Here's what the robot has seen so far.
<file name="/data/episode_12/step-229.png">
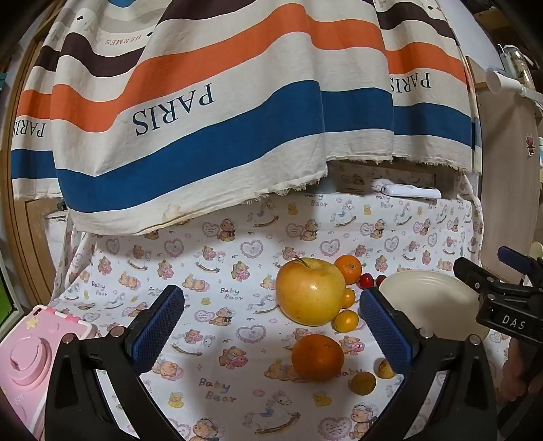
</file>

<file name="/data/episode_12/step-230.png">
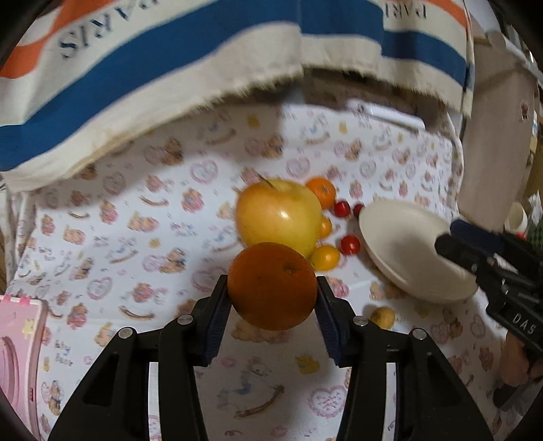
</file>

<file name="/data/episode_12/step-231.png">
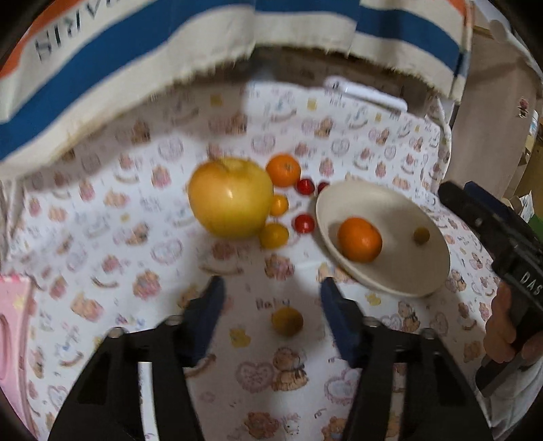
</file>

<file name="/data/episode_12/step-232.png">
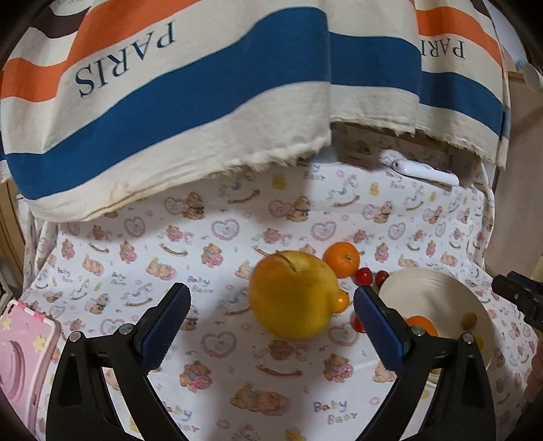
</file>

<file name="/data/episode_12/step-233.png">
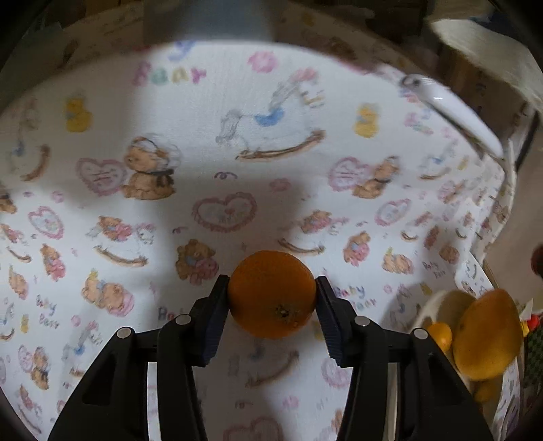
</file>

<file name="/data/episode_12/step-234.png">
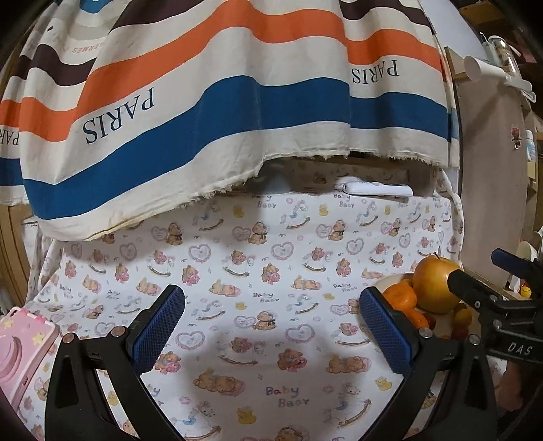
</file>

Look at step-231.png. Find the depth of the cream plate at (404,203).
around 27.5 cm
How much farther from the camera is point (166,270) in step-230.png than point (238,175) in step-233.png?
9.9 cm
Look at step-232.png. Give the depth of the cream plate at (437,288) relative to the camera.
around 22.5 cm
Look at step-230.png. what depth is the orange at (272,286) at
around 9.5 cm
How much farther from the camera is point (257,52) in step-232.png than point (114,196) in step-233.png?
2.2 cm
